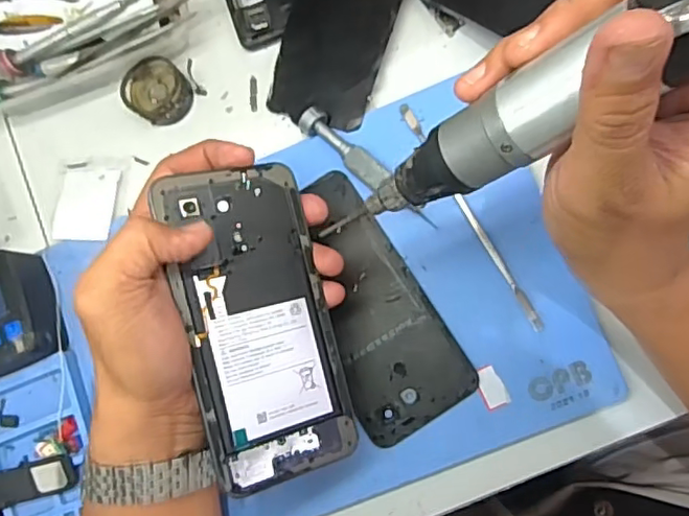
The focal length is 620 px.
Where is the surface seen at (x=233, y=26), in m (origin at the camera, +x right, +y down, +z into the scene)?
(-0.072, -0.155, 0.432)

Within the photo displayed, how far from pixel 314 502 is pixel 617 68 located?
300 mm

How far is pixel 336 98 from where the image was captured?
405 millimetres

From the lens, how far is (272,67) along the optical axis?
1.386 ft

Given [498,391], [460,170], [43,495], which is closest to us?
[460,170]

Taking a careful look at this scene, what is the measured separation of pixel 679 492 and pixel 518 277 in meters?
0.265

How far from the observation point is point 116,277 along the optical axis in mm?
279

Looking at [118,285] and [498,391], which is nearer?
[118,285]

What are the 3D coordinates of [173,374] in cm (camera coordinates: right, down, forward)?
(-7.8, 5.5, 29.7)

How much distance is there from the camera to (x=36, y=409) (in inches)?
16.39

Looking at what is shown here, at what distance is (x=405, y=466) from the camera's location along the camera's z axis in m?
0.360

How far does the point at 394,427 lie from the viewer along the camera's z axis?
363mm

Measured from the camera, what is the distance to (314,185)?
1.308 feet

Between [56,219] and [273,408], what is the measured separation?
212 millimetres

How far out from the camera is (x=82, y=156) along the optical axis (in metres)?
0.439

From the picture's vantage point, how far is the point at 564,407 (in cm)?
34.8

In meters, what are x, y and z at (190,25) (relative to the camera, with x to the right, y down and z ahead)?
(-0.102, -0.156, 0.437)

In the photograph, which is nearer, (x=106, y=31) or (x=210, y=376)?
(x=210, y=376)

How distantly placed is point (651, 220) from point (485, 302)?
160 millimetres

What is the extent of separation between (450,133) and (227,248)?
0.141 metres

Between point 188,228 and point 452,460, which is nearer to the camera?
point 188,228

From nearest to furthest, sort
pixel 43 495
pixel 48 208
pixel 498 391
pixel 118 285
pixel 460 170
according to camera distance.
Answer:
pixel 460 170 < pixel 118 285 < pixel 498 391 < pixel 43 495 < pixel 48 208

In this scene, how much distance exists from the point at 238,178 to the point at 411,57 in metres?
0.149
